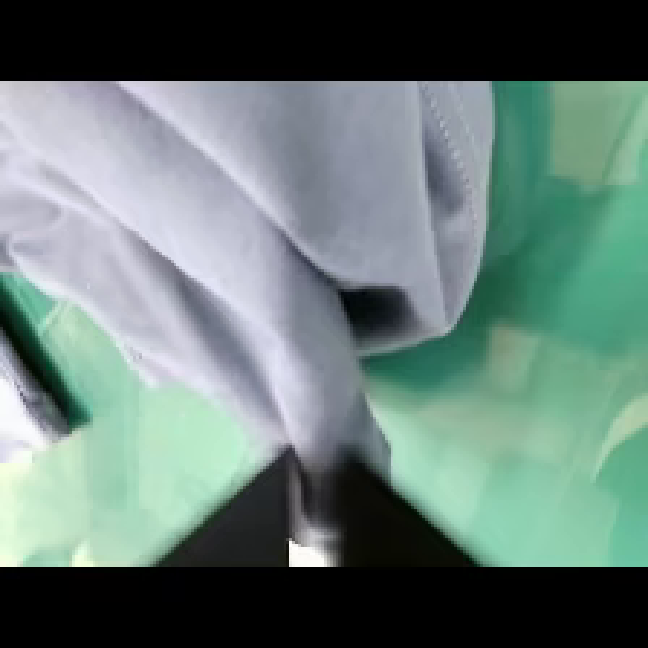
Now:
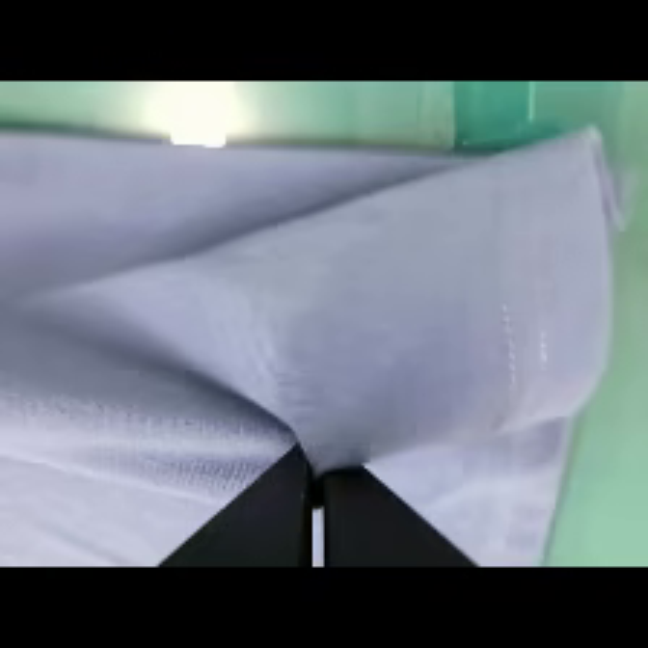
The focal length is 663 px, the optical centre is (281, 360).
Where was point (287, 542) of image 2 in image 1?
on the gripper
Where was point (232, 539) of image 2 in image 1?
on the gripper
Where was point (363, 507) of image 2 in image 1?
on the gripper
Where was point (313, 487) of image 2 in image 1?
on the gripper
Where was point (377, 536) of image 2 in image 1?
on the gripper
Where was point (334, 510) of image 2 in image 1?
on the gripper
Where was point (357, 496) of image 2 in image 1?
on the gripper
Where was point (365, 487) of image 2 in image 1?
on the gripper
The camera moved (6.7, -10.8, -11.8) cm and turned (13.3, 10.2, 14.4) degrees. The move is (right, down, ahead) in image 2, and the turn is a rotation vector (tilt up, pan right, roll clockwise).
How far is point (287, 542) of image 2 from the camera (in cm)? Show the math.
Match in image 1: it moves with the camera, so can't triangulate
Estimated depth ≈ 11.3 cm
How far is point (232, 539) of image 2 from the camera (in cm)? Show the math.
Match in image 1: it moves with the camera, so can't triangulate
Estimated depth ≈ 11.2 cm
